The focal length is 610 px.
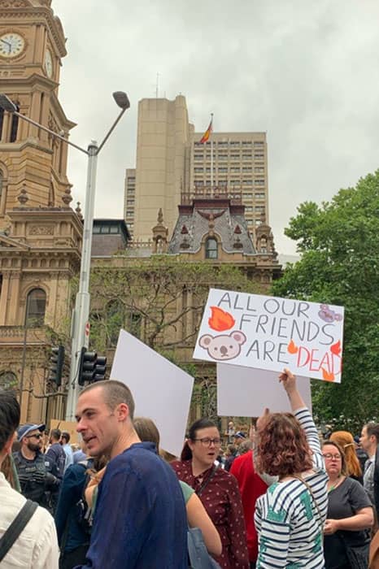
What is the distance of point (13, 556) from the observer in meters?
2.07

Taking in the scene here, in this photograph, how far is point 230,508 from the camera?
479 centimetres

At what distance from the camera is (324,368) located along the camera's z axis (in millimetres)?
5590

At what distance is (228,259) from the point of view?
44.2 metres

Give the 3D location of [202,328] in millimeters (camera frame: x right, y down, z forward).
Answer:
(131, 433, 5934)

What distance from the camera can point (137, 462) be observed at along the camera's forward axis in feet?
8.23

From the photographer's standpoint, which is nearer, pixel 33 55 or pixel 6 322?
pixel 6 322

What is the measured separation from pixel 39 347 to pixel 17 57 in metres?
24.5

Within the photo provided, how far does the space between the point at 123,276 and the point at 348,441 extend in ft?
87.2

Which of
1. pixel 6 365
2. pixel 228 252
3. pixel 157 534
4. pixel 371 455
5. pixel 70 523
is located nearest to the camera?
pixel 157 534

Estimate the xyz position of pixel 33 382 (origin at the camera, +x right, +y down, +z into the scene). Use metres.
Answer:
(-9.48, 5.97, 37.00)

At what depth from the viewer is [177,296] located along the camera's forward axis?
3366cm

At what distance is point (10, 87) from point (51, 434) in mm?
39548

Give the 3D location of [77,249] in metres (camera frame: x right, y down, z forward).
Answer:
(-7.41, -2.29, 40.28)

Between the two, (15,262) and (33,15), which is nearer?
(15,262)

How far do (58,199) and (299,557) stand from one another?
153 ft

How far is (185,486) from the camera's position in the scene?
364 cm

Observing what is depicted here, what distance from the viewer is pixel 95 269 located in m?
34.2

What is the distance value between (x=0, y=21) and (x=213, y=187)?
71.0 feet

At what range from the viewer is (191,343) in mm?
40375

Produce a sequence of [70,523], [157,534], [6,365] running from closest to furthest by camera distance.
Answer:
[157,534], [70,523], [6,365]

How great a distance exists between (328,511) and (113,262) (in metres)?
38.1

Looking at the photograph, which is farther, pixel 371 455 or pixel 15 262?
pixel 15 262
